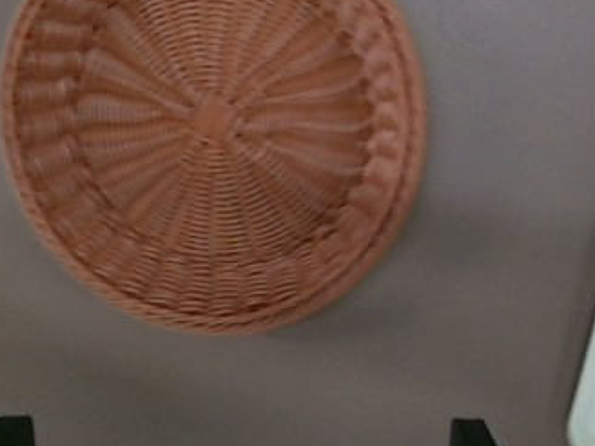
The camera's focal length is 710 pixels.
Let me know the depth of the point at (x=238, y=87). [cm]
approximately 49.3 centimetres
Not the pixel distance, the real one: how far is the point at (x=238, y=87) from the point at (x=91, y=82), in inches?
approximately 4.4 inches
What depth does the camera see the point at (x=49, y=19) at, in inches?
approximately 18.8 inches
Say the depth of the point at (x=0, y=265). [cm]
approximately 57.4 centimetres
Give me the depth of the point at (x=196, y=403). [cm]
approximately 57.5 centimetres
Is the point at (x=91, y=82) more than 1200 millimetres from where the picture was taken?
no
